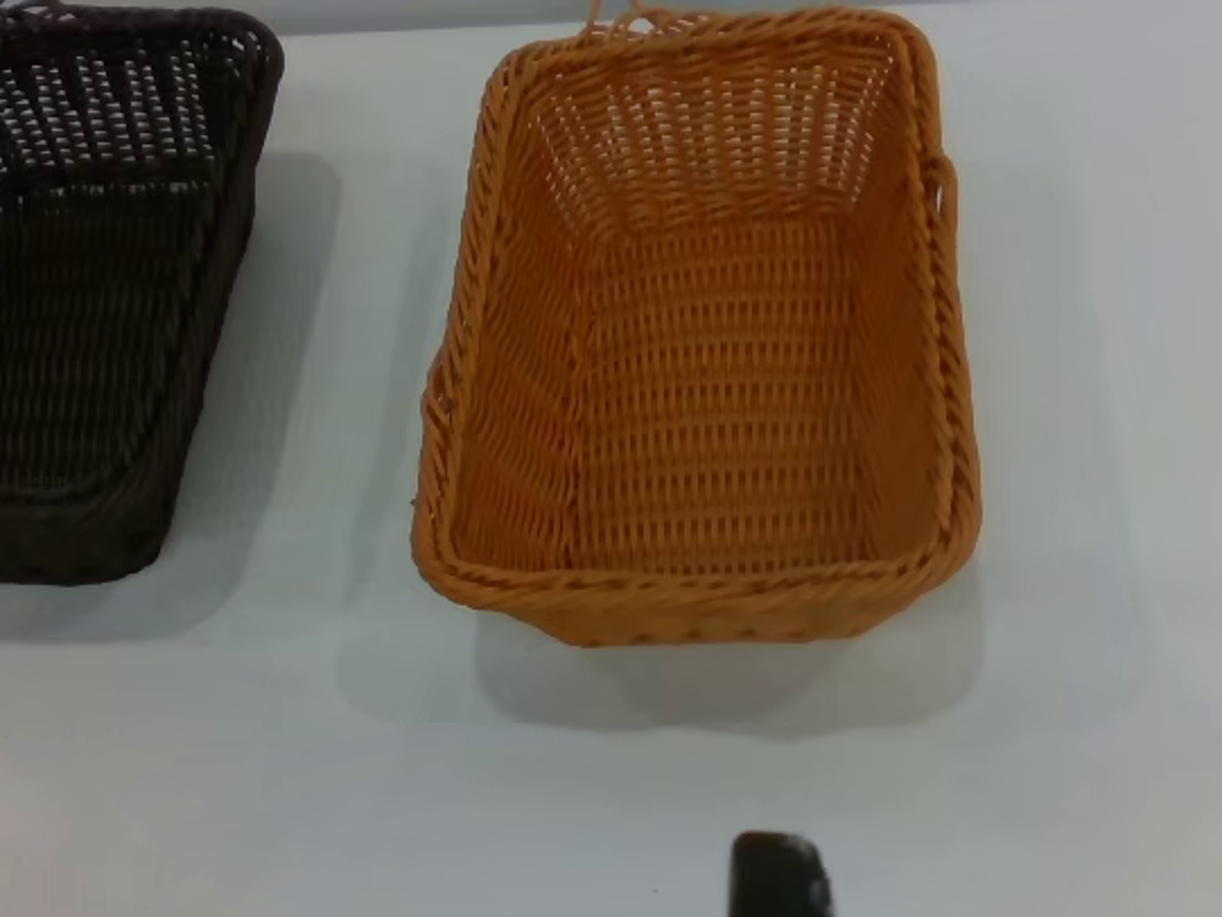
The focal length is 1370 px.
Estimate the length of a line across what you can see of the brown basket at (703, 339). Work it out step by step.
Real size: about 19.3 cm
Opposite edges: (446, 327), (963, 327)
Size in pixels = 963 - 446 = 517 px
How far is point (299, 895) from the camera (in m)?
0.512
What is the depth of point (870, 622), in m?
0.496
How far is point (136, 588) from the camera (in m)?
0.600
